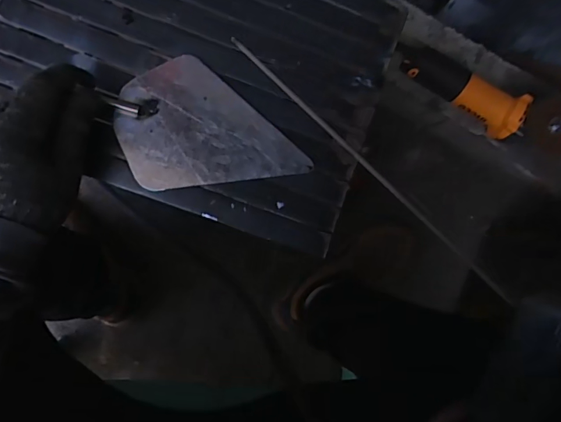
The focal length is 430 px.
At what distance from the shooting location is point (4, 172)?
0.299m

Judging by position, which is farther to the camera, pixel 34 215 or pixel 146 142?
pixel 146 142

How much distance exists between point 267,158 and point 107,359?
548 mm

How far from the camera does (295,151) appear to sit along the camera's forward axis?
1.290 ft

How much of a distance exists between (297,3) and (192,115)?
0.144 metres

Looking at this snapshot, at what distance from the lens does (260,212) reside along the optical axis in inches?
15.58

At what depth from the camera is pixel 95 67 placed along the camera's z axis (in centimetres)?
38.2

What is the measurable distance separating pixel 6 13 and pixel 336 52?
11.47 inches

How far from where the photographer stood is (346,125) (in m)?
0.405

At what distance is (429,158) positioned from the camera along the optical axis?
81.1 cm

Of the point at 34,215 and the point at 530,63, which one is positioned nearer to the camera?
the point at 34,215

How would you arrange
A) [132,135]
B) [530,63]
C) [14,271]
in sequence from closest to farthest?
[14,271], [132,135], [530,63]

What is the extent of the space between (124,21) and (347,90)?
21.1 cm

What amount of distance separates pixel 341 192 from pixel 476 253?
55.1 centimetres

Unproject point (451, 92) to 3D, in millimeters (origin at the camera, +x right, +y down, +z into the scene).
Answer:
(280, -193, 706)

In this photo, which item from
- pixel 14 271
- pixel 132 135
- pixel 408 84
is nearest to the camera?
pixel 14 271

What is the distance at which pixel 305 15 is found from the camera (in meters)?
0.404

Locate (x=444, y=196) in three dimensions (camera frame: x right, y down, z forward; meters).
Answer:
(0.319, -0.028, 0.836)

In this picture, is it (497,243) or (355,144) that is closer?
(355,144)

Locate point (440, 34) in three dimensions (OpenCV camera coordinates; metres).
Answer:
(0.272, -0.299, 0.730)

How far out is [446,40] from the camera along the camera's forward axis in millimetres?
731

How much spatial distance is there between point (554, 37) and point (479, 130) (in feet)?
0.737

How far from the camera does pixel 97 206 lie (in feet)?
2.486
